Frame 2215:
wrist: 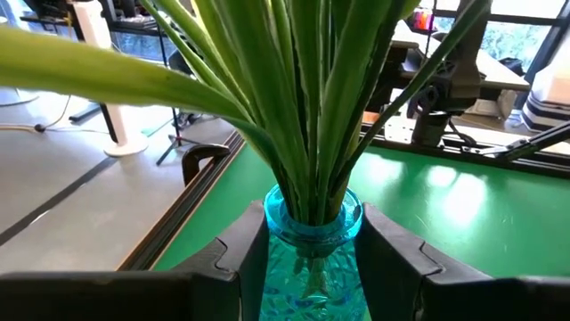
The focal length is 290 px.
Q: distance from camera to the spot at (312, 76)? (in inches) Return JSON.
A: {"value_in": 2.8}
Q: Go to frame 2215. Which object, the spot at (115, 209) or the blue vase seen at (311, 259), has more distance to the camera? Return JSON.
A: {"value": "spot at (115, 209)"}
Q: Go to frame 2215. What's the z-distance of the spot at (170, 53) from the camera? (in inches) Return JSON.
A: {"value_in": 89.9}
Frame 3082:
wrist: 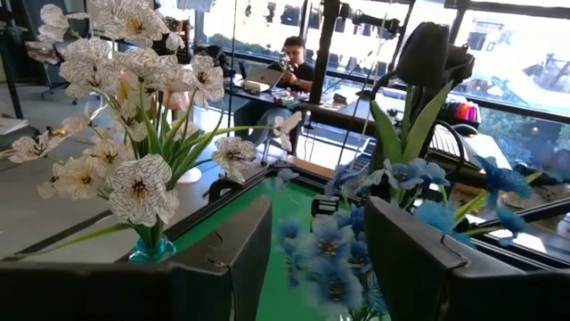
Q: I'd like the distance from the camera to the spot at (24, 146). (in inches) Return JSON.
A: {"value_in": 8.2}
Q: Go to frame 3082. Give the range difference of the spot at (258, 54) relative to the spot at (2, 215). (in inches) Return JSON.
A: {"value_in": 74.3}
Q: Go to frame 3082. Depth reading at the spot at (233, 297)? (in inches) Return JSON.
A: {"value_in": 2.4}
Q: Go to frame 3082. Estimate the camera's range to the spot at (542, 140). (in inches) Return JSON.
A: {"value_in": 107.3}
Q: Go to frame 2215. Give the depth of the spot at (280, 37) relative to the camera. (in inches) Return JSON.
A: {"value_in": 2.7}
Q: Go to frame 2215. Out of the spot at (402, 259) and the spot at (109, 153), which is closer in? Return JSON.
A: {"value": "spot at (402, 259)"}
